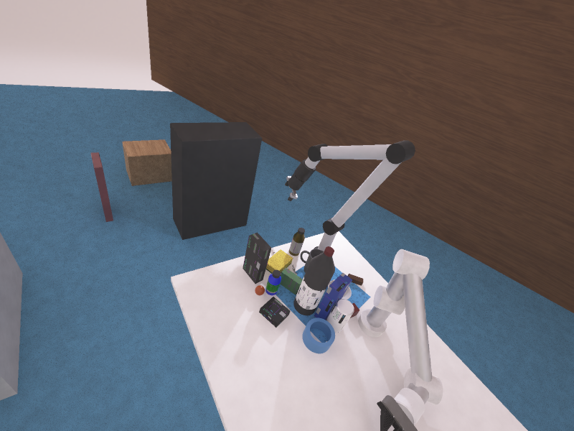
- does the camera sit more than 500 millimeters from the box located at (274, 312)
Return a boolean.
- True
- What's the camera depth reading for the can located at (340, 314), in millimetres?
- Roughly 969 millimeters
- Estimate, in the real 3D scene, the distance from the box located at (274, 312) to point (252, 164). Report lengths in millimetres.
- Roughly 1368 millimeters
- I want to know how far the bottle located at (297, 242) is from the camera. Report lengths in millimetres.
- Roughly 1234 millimeters
